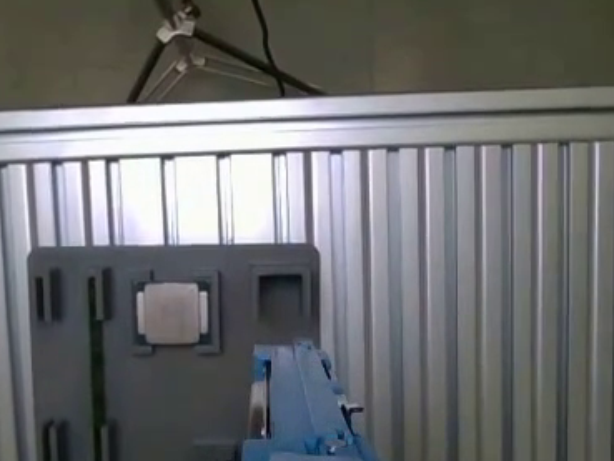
- Which of the two, the spot at pixel (x=172, y=62) or the spot at pixel (x=428, y=145), is further from the camera?
- The spot at pixel (x=172, y=62)
- Tell me which of the spot at pixel (x=215, y=42) and the spot at pixel (x=601, y=105) is more distant from the lens.
- The spot at pixel (x=215, y=42)
- The spot at pixel (x=64, y=431) is how far from the spot at pixel (x=130, y=361)?
- 7.0 centimeters
- What's the z-distance of the spot at pixel (x=130, y=361) from the camera?
- 44.8 centimeters
- Along the viewing direction, how far away is the spot at pixel (x=466, y=398)?
- 47.4 centimeters
- Along the viewing direction, how far away is the spot at pixel (x=64, y=431)?
- 44.4 centimeters
- What's the distance between the spot at pixel (x=172, y=62) and the spot at pixel (x=466, y=398)?
- 86.0 centimeters
